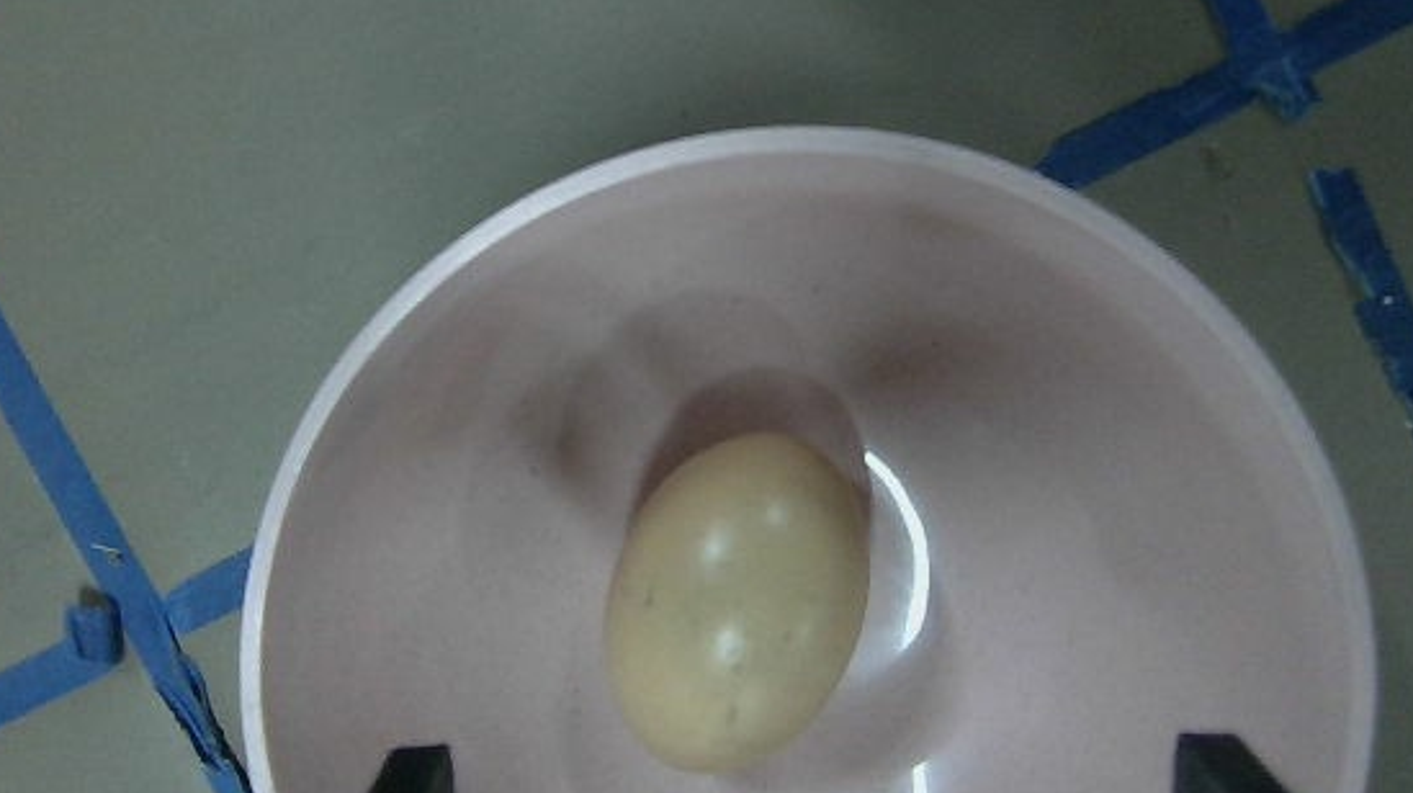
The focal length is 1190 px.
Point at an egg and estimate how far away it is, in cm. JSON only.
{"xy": [742, 575], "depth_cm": 18.7}
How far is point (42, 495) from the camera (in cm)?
23.1
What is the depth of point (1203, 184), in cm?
21.5
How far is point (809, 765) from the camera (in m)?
0.219
